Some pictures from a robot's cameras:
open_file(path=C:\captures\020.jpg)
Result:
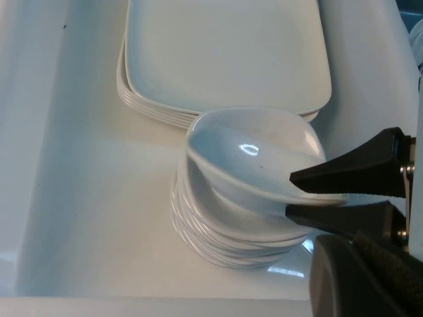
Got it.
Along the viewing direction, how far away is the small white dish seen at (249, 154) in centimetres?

about 33.1 centimeters

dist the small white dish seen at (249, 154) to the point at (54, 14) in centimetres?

about 32.2 centimeters

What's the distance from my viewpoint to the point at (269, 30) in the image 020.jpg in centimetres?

about 49.8 centimeters

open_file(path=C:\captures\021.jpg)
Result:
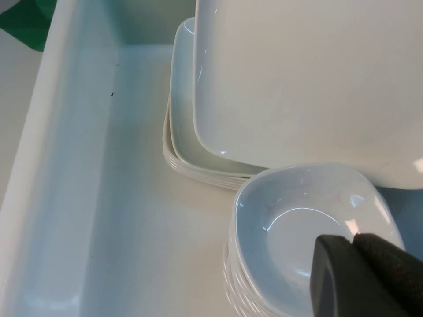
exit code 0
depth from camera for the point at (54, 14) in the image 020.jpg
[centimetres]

about 48.5 centimeters

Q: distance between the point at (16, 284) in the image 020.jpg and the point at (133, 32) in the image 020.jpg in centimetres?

about 29.2 centimeters

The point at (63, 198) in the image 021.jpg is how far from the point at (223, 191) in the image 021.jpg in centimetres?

about 18.3 centimeters

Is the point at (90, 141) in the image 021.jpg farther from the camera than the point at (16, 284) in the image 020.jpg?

yes

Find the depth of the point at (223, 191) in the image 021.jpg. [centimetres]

about 46.6 centimeters

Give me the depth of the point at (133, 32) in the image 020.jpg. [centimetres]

about 45.2 centimeters

